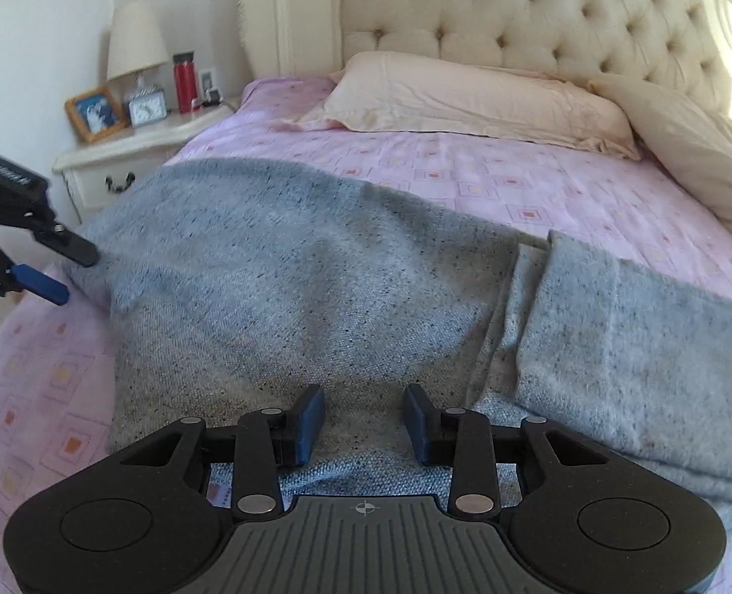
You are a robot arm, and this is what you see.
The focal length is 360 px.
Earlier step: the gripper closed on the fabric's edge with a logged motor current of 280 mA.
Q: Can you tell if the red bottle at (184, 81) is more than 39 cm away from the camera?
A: yes
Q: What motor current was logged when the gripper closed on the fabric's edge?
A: 280 mA
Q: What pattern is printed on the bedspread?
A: Small nested squares
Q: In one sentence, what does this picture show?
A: A gripper is positioned over a partly folded piece of grey fabric on a bed, with another gripper reaching in from the left.
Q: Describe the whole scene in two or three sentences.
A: A grey piece of fabric, folded over on its right side, lies on a bed with a pale pink-purple cover, while black gripper fingers with blue pads appear at the bottom and left edges. Behind it are light-coloured pillows and a cream tufted headboard. To the left, a white nightstand holds a lamp, a framed photo, a small clock and a red bottle.
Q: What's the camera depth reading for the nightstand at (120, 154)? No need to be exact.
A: Roughly 70 cm from the viewpoint.
